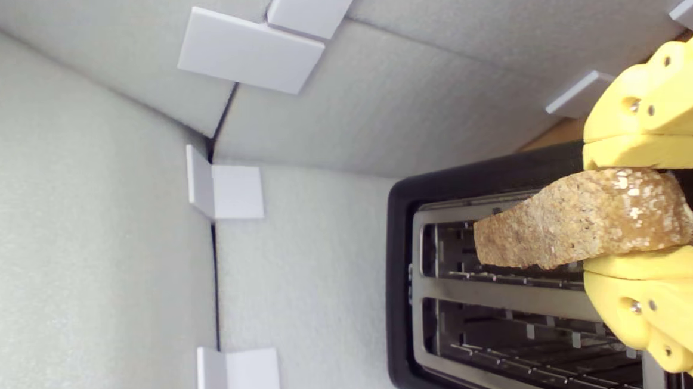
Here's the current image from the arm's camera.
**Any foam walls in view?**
yes

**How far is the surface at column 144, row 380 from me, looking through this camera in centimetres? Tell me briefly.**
The surface at column 144, row 380 sits about 34.4 cm away.

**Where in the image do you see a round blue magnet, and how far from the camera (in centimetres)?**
I can't see the round blue magnet here.

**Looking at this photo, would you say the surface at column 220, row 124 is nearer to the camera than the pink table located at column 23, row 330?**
I don't see any pink table in this image.

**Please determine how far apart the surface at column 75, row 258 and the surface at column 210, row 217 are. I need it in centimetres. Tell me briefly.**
Close to 22.0 cm.

